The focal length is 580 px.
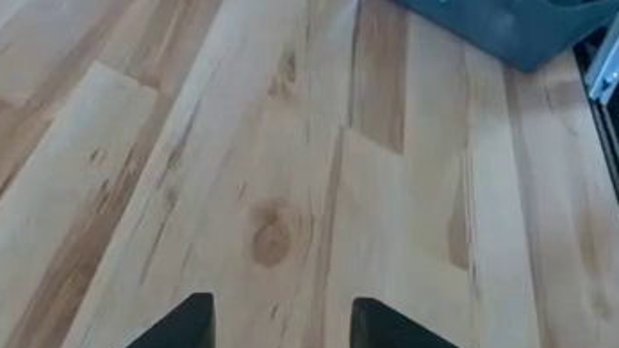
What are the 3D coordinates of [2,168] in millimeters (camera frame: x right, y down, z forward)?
(-122, -3, 218)

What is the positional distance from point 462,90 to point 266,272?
0.25 meters

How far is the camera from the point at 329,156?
1.051 ft

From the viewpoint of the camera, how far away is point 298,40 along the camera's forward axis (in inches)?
14.84

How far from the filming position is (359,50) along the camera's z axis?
40.5 centimetres

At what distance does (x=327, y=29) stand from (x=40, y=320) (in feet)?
0.91

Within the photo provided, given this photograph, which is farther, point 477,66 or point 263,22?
point 477,66

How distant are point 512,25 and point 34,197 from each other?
39.2 cm

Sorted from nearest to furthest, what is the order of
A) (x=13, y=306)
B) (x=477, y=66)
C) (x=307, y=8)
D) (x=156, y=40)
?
(x=13, y=306), (x=156, y=40), (x=307, y=8), (x=477, y=66)

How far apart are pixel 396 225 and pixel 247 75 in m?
0.12

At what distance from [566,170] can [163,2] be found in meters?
0.30

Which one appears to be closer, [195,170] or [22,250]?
[22,250]

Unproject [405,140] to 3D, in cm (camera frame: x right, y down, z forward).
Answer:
(5.7, -2.0, 36.5)

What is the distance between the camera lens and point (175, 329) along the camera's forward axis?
85 mm

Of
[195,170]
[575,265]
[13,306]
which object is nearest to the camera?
[13,306]

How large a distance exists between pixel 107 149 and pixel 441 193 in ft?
0.64

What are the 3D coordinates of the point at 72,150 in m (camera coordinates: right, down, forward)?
(-0.102, -0.010, 0.240)

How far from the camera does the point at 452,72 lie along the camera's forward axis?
45.0 cm

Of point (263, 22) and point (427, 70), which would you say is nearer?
point (263, 22)

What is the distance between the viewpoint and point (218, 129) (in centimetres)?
29.2

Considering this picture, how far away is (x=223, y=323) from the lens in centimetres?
22.4

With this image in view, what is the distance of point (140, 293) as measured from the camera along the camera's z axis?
0.703 feet

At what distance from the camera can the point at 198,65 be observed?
31.5 cm
